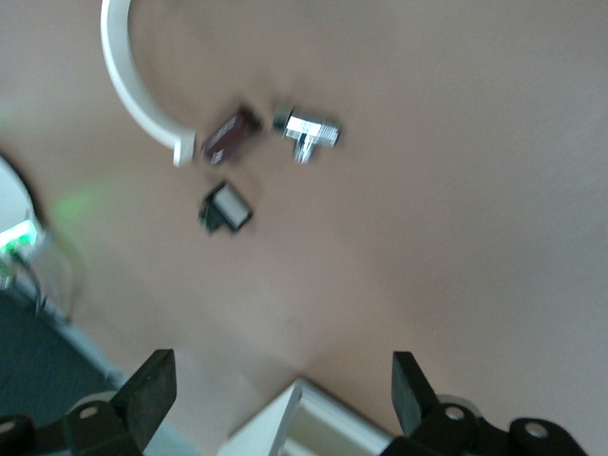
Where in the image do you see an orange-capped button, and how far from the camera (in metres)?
No orange-capped button visible.
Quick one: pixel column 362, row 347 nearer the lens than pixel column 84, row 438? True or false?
False.
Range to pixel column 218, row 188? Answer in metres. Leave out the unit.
0.390
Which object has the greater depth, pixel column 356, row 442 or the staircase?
Not found.
